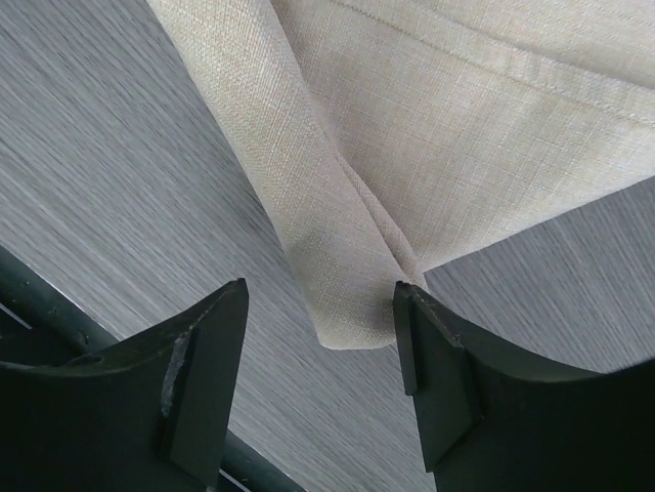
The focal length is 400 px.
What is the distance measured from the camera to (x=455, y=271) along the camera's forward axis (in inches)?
7.23

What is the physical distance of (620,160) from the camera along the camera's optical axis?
14.1cm

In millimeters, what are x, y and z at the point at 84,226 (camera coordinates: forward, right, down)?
(173, -106, -8)

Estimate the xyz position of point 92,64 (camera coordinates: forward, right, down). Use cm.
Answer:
(14.7, -8.8, -6.7)

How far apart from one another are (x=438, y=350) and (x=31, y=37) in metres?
0.174

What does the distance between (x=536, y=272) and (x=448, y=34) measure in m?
0.111

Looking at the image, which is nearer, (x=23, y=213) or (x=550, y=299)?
(x=23, y=213)

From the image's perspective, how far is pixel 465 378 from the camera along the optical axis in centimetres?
8.1

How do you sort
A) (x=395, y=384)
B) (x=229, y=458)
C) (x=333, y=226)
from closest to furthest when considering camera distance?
(x=333, y=226)
(x=395, y=384)
(x=229, y=458)

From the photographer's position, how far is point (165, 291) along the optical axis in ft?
0.610

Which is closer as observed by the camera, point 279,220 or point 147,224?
point 279,220

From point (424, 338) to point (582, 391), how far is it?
73 millimetres

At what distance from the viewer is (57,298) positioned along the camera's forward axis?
0.650 feet

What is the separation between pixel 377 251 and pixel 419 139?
48 millimetres

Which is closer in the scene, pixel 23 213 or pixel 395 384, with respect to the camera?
pixel 23 213

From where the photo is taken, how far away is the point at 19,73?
0.148 metres

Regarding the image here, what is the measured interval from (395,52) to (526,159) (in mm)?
63

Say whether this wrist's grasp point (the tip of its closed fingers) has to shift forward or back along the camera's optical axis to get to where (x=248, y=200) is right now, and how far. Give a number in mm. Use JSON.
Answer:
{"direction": "forward", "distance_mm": 20}

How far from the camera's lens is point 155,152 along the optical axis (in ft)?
0.527

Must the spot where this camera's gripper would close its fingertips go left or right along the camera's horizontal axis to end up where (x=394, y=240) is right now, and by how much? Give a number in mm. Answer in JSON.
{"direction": "right", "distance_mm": 29}

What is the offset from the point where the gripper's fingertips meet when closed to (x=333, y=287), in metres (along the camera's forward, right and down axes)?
(0.002, 0.004, -0.002)

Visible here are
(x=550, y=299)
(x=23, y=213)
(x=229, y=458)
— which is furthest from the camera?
(x=229, y=458)

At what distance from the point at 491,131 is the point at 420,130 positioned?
27mm

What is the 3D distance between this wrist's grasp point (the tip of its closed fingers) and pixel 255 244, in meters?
0.045

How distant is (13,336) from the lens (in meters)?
0.195

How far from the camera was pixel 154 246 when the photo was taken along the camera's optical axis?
17.7 cm

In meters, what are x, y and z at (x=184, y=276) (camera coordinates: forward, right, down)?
(0.183, -0.066, 0.014)
